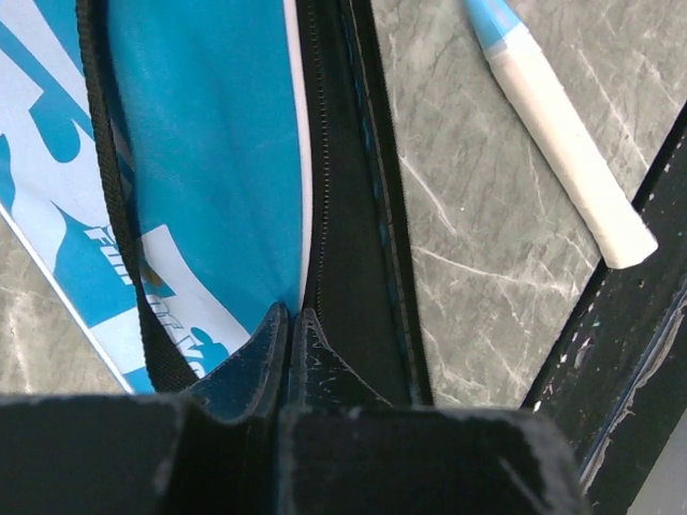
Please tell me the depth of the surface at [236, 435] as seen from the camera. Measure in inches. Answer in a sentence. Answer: The surface at [236, 435] is at a depth of 1.7 in.
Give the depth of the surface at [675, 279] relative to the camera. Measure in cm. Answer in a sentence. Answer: Measured from the camera, the surface at [675, 279] is 33.5 cm away.
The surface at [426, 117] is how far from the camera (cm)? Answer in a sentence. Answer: From the viewpoint of this photo, the surface at [426, 117] is 27.0 cm away.
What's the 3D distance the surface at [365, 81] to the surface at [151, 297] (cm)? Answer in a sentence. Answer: The straight-line distance between the surface at [365, 81] and the surface at [151, 297] is 16.1 cm.
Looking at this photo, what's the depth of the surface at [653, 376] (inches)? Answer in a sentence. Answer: In camera coordinates, the surface at [653, 376] has a depth of 13.4 in.
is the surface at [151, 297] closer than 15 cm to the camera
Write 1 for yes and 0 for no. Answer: 0
